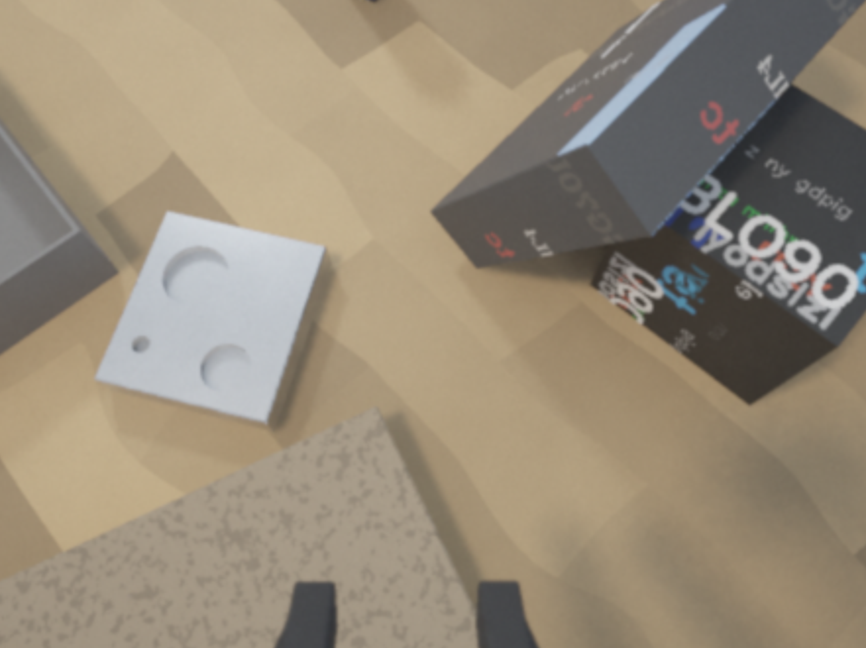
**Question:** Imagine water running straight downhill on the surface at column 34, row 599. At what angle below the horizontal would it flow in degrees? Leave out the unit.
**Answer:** 0

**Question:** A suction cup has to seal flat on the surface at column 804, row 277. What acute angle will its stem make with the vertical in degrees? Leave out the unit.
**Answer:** 0

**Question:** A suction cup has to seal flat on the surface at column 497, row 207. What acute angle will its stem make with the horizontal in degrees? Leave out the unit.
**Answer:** 0

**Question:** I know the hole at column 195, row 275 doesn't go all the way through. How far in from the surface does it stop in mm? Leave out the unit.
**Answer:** 3

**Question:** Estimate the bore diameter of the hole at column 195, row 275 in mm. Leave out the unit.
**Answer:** 21

